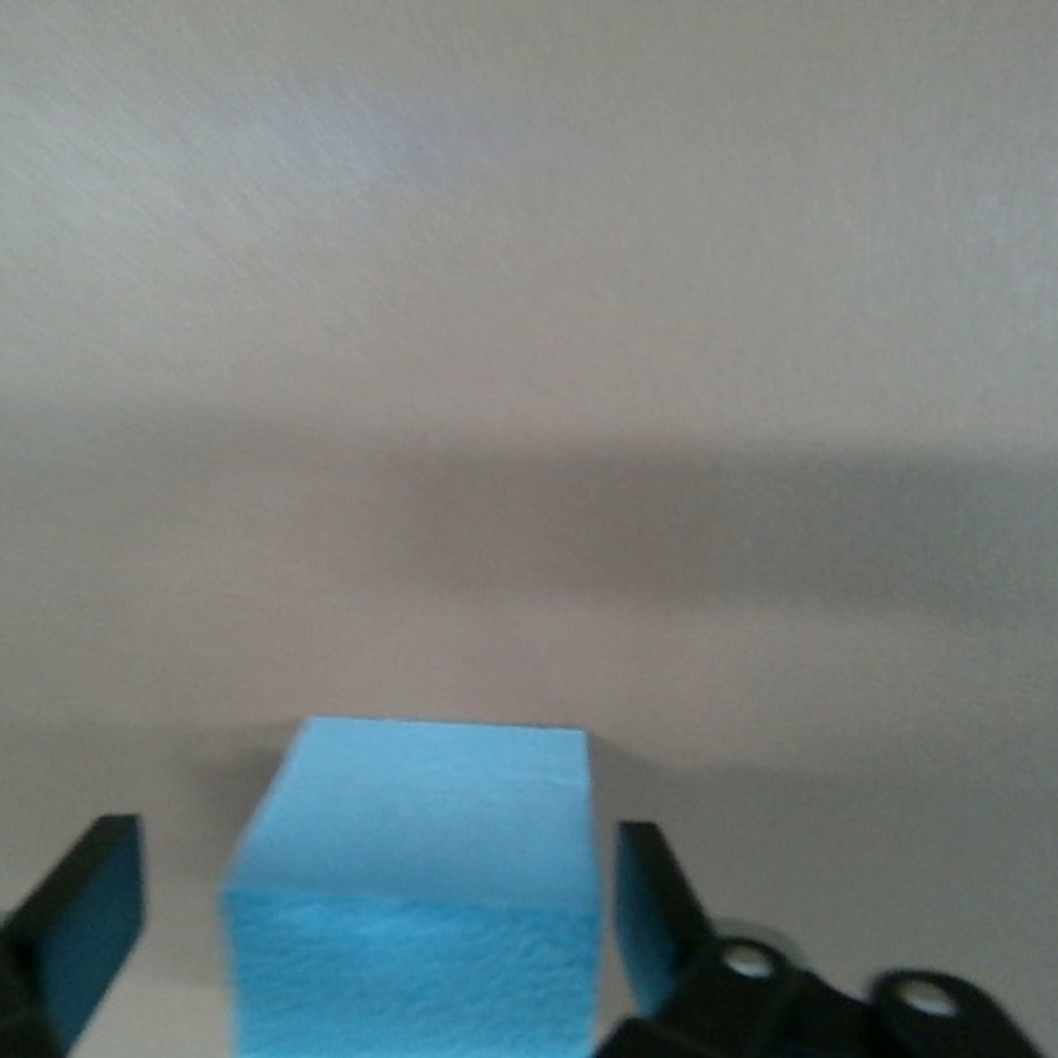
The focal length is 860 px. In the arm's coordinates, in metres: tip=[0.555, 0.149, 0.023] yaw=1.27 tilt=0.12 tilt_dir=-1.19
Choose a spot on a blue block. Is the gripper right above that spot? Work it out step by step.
Blue block: at (409, 895)
Spot straight below the gripper: (386, 844)
Error right in the picture ≈ 0.009 m
Error up in the picture ≈ 0.010 m (as if seen from straight overhead; perspective puts the point's pixel below the landing spot)
Picture right, in the arm's axes = (cos(yaw), sin(yaw)) = (cos(1.27), sin(1.27)) = (0.296, 0.955)
Picture up, in the arm's axes = (-sin(yaw), cos(yaw)) = (-0.955, 0.296)
Move = error right × picture right + error up × picture up = 0.009 × (0.296, 0.955) + 0.010 × (-0.955, 0.296) = (-0.007, 0.012) m
New position = tip + move = (0.555, 0.149) + (-0.007, 0.012) = (0.548, 0.161) m
Distance to move = √((-0.007)² + 0.012²) = 0.014 m
Lined up (within 0.02 m)? 0.014 < 0.02, so yes
